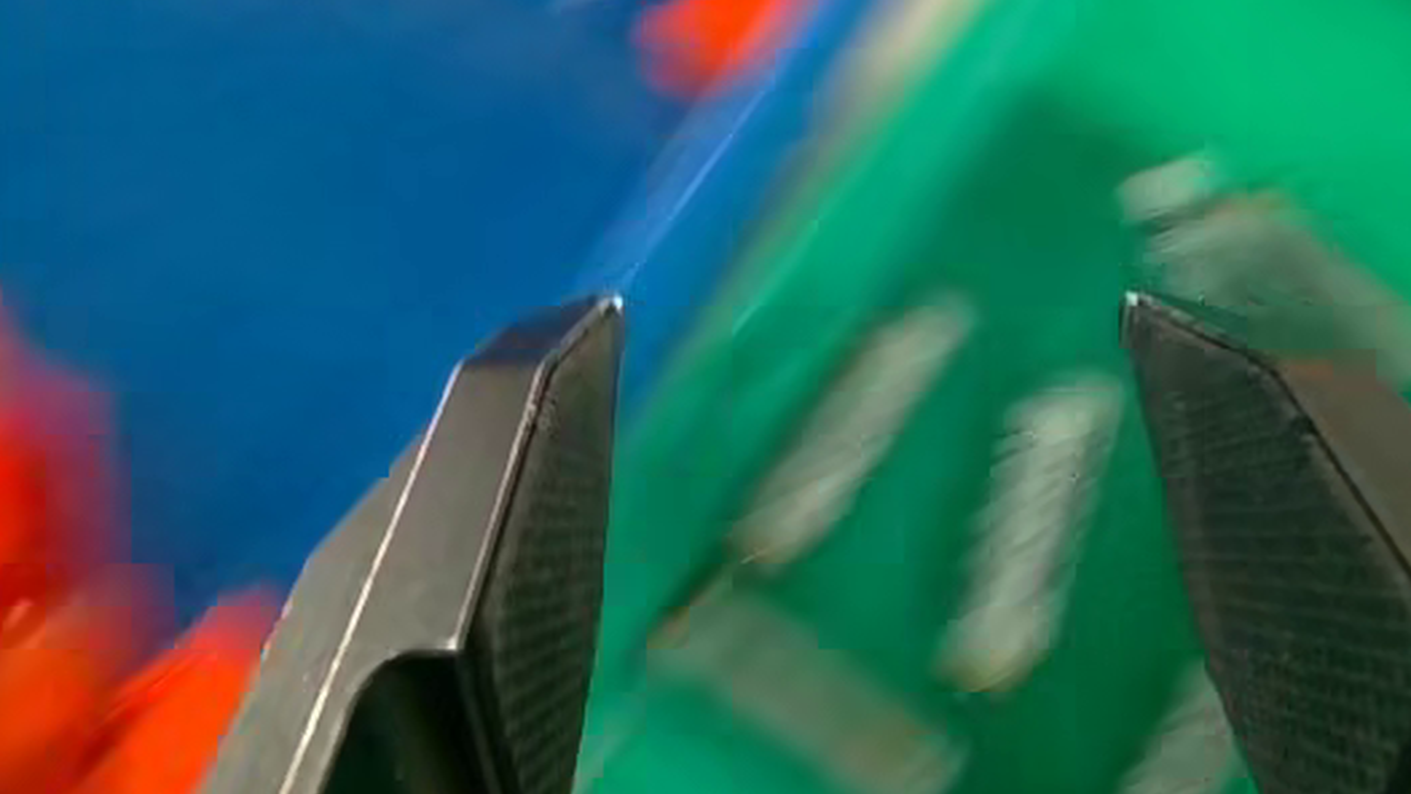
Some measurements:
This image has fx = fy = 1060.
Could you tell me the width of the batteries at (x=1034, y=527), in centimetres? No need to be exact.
2

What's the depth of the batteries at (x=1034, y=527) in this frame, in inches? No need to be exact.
7

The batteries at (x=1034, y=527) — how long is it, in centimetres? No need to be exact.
6

